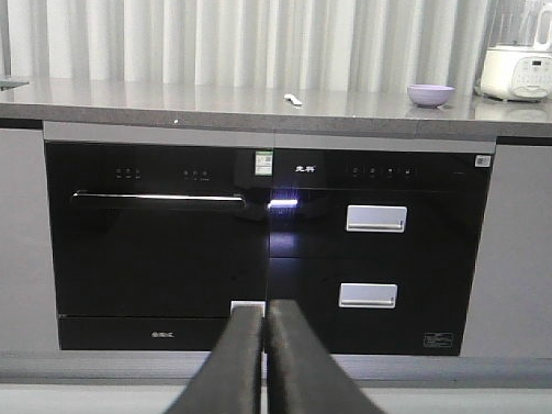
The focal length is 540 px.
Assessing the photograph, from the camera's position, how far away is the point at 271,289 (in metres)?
1.56

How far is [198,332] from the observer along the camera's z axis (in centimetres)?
158.7

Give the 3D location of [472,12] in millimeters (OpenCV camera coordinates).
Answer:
(705, -699, 1986)

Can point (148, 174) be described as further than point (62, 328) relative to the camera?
No

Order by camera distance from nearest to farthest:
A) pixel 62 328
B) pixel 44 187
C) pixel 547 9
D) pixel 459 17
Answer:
pixel 44 187, pixel 62 328, pixel 547 9, pixel 459 17

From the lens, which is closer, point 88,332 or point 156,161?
point 156,161

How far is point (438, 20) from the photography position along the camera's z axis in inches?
77.68

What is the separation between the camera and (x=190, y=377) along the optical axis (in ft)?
5.38

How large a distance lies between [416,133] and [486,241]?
1.260 ft

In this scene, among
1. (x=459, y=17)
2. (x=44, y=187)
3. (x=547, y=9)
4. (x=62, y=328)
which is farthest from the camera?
(x=459, y=17)

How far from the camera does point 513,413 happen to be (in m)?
1.60

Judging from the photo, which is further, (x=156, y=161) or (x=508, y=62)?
(x=508, y=62)

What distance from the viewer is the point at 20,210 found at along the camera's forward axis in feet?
4.68

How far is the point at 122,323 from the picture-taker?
156.0cm

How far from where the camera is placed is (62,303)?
152.5cm

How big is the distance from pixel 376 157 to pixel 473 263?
429 mm

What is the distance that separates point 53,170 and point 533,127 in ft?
4.11

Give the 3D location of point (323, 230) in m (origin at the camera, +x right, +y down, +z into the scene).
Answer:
(0.131, 0.064, 1.509)

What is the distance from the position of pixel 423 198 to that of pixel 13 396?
1.27m

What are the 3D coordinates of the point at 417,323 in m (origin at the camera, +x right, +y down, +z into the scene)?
(0.417, 0.343, 1.628)

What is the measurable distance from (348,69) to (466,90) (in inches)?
17.98

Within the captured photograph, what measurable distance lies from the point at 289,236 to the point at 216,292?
0.866 feet

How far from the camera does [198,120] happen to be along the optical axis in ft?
4.54
